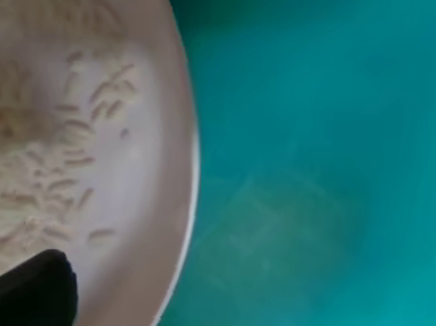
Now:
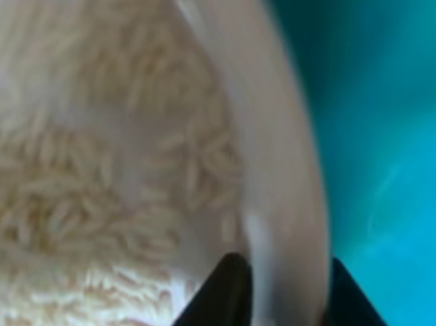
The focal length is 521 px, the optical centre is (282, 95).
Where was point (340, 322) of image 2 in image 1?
on the gripper
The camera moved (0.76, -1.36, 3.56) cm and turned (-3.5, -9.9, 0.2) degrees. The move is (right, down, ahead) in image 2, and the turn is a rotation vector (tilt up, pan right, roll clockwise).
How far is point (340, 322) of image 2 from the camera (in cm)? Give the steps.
Same point in image 1: it moves with the camera, so can't triangulate
Depth by eye ≈ 6.8 cm
